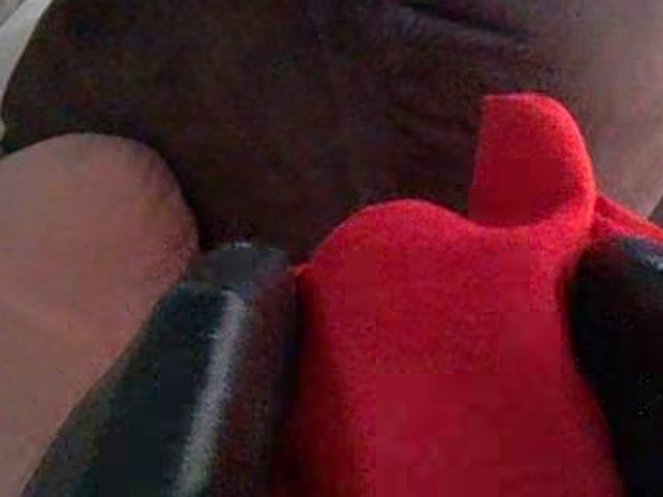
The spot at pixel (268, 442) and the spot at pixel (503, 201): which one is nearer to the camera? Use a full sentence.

In the depth comparison of the spot at pixel (268, 442) and the spot at pixel (503, 201), the closer one is the spot at pixel (268, 442).

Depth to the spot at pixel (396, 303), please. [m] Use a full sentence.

Judging by eye, the spot at pixel (396, 303) is 0.092 m from the camera.

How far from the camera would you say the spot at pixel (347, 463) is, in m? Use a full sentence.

Judging by eye, the spot at pixel (347, 463) is 0.083 m from the camera.

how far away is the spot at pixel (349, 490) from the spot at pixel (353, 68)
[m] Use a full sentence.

The real-world distance between the spot at pixel (353, 68) and the spot at pixel (349, 490) is approximately 0.221 m.

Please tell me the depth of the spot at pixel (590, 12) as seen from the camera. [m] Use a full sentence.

The camera sees the spot at pixel (590, 12) at a depth of 0.249 m.

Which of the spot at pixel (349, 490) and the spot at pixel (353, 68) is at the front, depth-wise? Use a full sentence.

In the depth comparison of the spot at pixel (349, 490) and the spot at pixel (353, 68), the closer one is the spot at pixel (349, 490).

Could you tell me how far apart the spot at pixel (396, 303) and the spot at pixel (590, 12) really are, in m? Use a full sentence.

The actual distance between the spot at pixel (396, 303) and the spot at pixel (590, 12) is close to 0.195 m.

